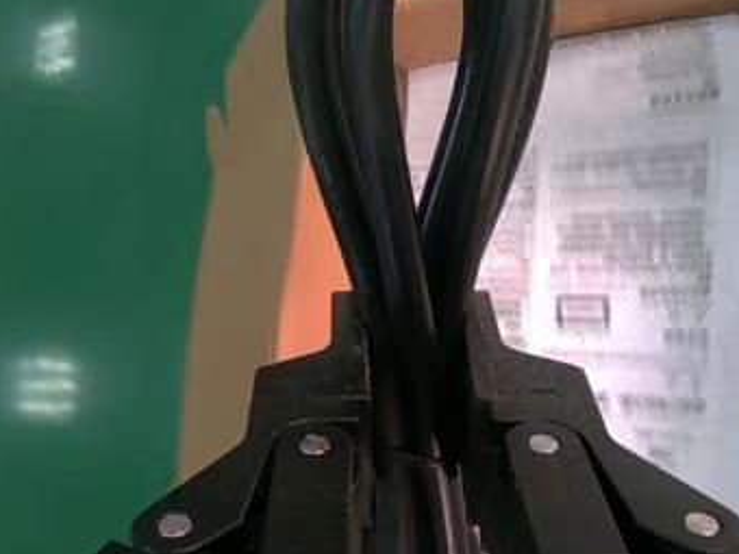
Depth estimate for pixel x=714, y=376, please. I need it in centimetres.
32.0 centimetres.

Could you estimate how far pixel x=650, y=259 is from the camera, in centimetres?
33.8 centimetres.

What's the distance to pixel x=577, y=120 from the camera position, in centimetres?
36.2 centimetres.

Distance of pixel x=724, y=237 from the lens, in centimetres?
32.4 centimetres.

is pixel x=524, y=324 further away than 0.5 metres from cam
No.

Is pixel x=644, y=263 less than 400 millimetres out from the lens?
Yes.

